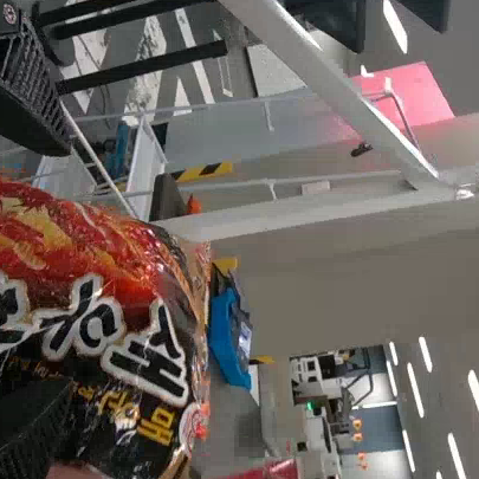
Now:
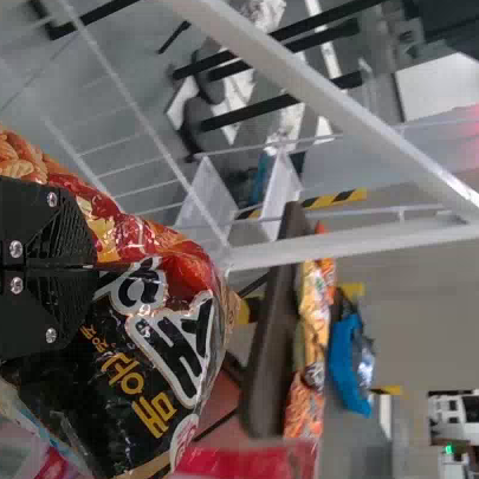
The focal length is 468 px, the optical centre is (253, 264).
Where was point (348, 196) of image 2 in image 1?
[215, 170]
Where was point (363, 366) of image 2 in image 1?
[242, 339]
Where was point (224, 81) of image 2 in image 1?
[73, 40]
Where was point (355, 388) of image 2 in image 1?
[237, 363]
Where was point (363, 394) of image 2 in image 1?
[244, 367]
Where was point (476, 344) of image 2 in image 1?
[340, 309]
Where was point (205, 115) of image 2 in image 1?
[56, 77]
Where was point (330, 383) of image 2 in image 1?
[213, 362]
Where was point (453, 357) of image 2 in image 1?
[320, 323]
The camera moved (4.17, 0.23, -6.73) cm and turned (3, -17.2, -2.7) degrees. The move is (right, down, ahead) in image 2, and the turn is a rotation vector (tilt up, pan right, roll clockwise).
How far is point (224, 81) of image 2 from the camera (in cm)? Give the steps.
Match in image 1: (73, 40)
Lens distortion: small
Corrected for the turn = (73, 40) rotated by (-3, 17.2, 2.7) degrees = (233, 78)
Disparity in x = 233 − 224 = 9 px, too small to triangulate
Estimated depth ≈ 278.8 cm
